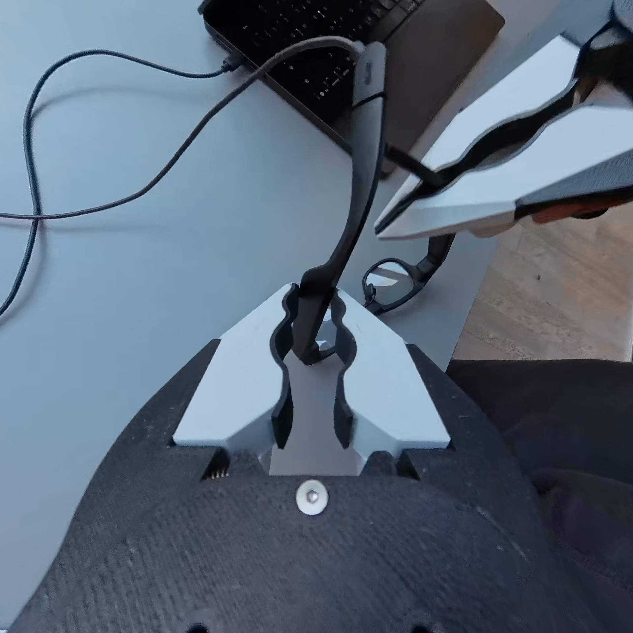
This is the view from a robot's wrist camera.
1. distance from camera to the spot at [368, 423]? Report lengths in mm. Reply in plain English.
I'd estimate 68 millimetres.
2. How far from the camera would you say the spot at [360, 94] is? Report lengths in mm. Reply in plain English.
Depth: 107 millimetres.
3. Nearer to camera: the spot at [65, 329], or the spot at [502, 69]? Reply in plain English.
The spot at [502, 69] is closest.
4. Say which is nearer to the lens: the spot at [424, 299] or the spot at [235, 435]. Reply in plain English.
It looks like the spot at [235, 435] is nearer.
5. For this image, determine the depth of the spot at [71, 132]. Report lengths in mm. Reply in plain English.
It's 216 millimetres away.
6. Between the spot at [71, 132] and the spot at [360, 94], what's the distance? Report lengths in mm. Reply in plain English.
Looks like 250 millimetres.
